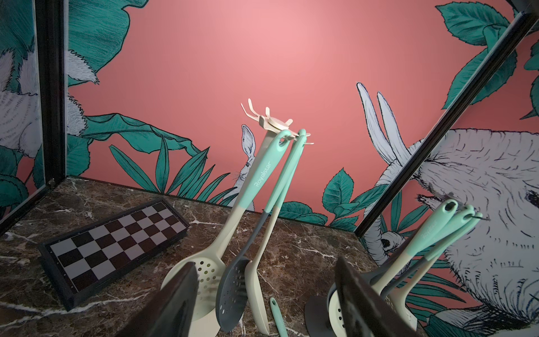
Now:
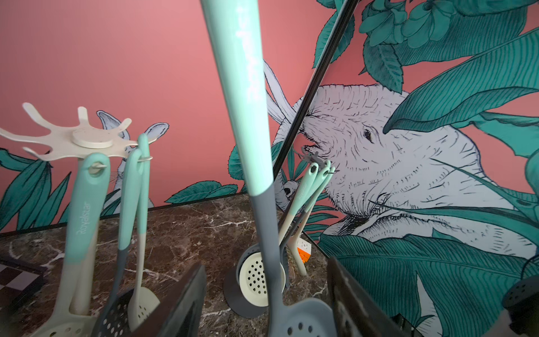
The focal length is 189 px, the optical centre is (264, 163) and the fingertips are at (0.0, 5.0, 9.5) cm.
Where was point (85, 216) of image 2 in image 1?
[264, 173]
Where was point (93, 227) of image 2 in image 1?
[262, 184]
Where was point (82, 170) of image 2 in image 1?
[276, 139]
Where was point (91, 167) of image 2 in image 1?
[282, 138]
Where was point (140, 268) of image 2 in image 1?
[262, 246]
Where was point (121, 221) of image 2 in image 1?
[275, 189]
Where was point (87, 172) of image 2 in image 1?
[278, 141]
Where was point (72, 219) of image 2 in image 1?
[255, 173]
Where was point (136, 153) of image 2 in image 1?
[303, 138]
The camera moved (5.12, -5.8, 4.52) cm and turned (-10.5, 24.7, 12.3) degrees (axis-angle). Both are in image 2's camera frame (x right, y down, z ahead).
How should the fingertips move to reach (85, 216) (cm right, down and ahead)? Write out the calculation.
In image 1: (264, 173)
Lens distortion: small
Without the rotation = (264, 173) rotated by (10.5, -24.7, -12.3) degrees = (176, 146)
Shift in x = 176 − 85 = 91 px
Pixels from centre = 176 − 264 = -88 px
Depth = (focal length × move right − pixels from centre × move ahead) ÷ shift = (189 × 5.12 − (-88) × 4.52) ÷ 91 = (967.68 − (-397.76)) ÷ 91 = 1365.44 ÷ 91 = 15.0 cm
Right of the camera ≈ -14.2 cm
Down from the camera ≈ 4.0 cm
Offset = (right, down, depth) − fingertips = (-14.2, 4.0, 15.0) − (0.0, 5.0, 9.5) = (-14.2, -1.0, 5.5) cm
Between the fingers? no
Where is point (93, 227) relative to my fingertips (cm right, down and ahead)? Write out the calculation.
In image 1: (262, 184)
Lens distortion: small
Without the rotation = (262, 184) rotated by (10.5, -24.7, -12.3) degrees = (177, 159)
Shift in x = 177 − 93 = 84 px
Pixels from centre = 177 − 264 = -87 px
Depth = (focal length × move right − pixels from centre × move ahead) ÷ shift = (189 × 5.12 − (-87) × 4.52) ÷ 84 = (967.68 − (-393.24)) ÷ 84 = 1360.92 ÷ 84 = 16.2 cm
Right of the camera ≈ -14.7 cm
Down from the camera ≈ 5.1 cm
Offset = (right, down, depth) − fingertips = (-14.7, 5.1, 16.2) − (0.0, 5.0, 9.5) = (-14.7, 0.1, 6.7) cm
Between the fingers? no
